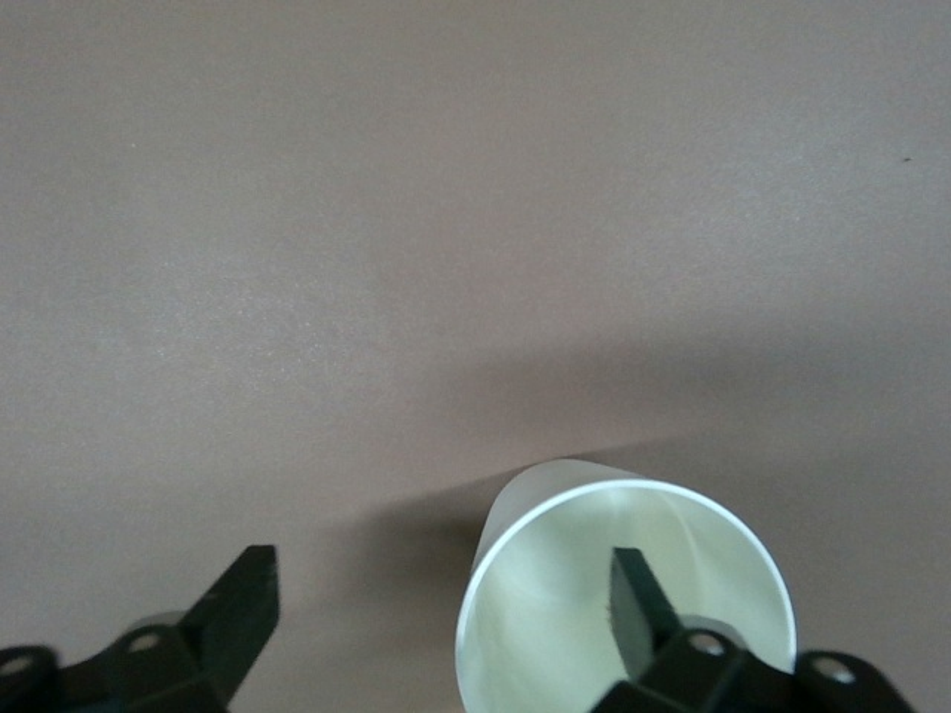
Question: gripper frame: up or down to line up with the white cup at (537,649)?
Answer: Down.

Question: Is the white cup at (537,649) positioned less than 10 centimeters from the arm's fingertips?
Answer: Yes.

